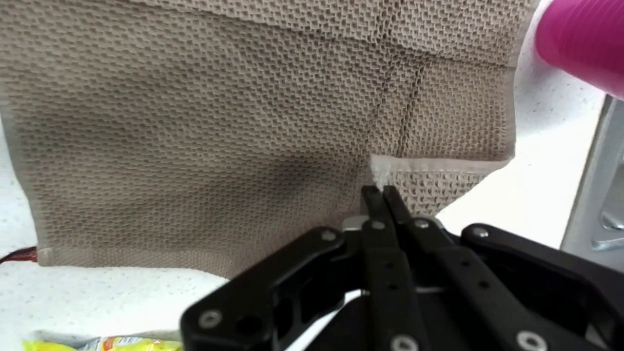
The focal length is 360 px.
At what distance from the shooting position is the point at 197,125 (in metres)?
0.24

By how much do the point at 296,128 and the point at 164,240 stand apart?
0.14 meters

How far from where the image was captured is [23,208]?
0.24 m

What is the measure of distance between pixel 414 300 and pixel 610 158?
372 mm

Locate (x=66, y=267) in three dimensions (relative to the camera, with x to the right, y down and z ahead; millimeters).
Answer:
(-194, 75, 277)

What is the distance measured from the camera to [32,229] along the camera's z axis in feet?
0.83

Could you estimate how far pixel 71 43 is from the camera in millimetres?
199

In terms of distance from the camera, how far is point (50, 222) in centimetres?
25.1

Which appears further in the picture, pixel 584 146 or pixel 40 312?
pixel 584 146

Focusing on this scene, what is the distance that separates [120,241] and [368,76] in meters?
0.22

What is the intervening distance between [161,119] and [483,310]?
0.704 ft

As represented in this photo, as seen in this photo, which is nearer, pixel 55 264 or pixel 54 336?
pixel 55 264

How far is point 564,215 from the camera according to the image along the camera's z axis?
38.1 centimetres

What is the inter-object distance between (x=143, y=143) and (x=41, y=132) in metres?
0.06

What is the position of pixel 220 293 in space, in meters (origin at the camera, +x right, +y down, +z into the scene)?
(-0.025, 0.032, 0.092)

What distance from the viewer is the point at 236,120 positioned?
0.24 meters

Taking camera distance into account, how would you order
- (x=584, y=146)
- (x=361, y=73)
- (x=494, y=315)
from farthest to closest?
(x=584, y=146) → (x=361, y=73) → (x=494, y=315)

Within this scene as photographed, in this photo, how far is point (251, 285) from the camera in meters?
0.10

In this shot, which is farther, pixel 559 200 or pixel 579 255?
pixel 579 255

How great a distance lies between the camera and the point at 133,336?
0.33 metres

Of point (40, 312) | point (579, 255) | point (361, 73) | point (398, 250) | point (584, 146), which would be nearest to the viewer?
point (398, 250)

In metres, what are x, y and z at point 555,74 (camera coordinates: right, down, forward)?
(0.192, -0.078, 0.285)
